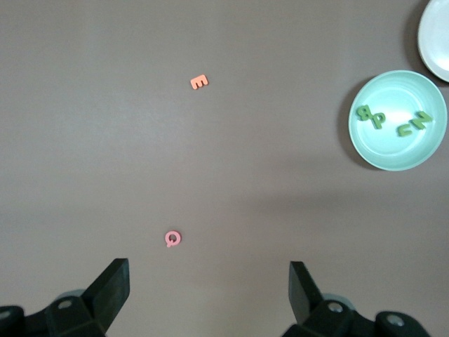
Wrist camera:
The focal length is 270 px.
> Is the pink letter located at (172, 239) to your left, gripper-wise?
yes
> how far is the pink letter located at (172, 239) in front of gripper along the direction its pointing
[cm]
41.6 centimeters in the pointing direction.
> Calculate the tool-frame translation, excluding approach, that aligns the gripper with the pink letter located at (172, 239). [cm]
Move the gripper 10.7 centimeters to the left and 12.2 centimeters down.
